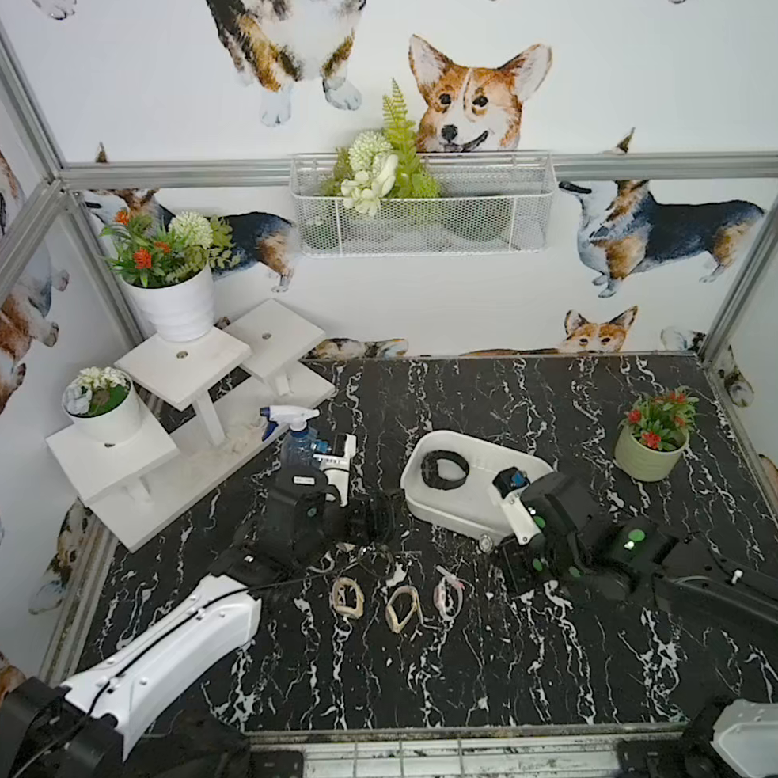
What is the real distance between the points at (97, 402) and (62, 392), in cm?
5.5
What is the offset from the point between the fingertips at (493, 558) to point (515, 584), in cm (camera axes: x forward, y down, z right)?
-11.1, 0.4, 1.1
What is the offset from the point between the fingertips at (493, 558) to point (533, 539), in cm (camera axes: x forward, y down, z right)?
-9.9, -4.8, 3.5
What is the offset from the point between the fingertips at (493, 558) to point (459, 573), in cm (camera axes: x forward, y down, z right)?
11.2, 5.2, -3.8
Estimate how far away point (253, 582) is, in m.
0.595
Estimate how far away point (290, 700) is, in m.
0.823
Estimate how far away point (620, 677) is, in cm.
83.9
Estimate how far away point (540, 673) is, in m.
0.841
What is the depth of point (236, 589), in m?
0.579
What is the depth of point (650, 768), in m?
0.758
